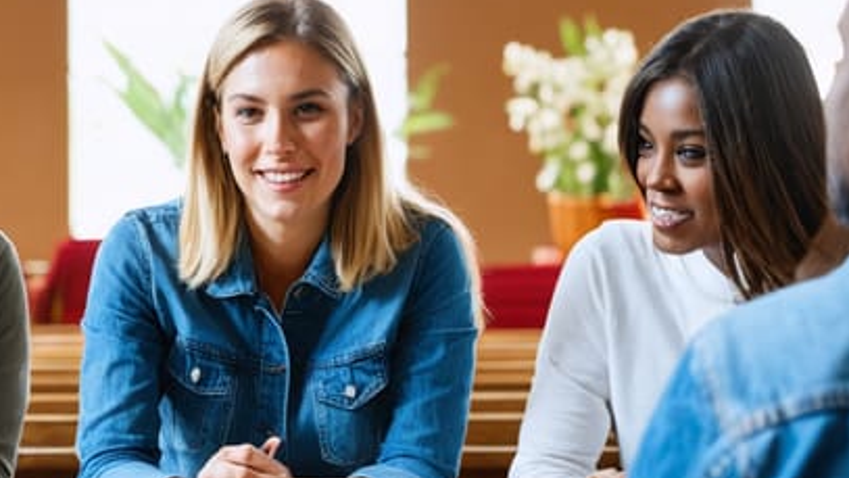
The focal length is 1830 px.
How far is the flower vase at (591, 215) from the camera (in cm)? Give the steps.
Edge pixels: (551, 246), (641, 202)
True span ≈ 28.6 cm
Span in the image = √((641 − 551)² + (246 − 202)²) = 100 px
Depth = focal length × true span / span in the image = 1830 × 28.6 / 100 = 523.4 cm
